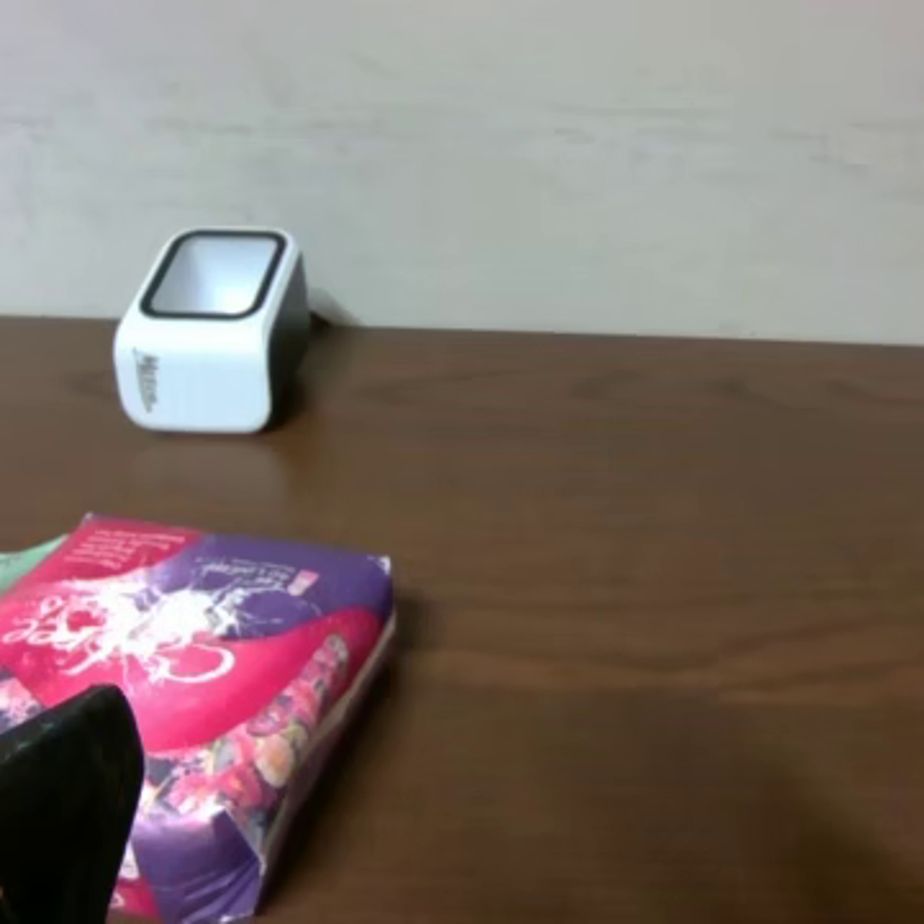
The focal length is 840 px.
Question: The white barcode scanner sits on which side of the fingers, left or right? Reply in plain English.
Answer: My answer: left.

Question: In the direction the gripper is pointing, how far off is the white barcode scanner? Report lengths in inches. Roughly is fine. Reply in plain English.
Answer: 15in.

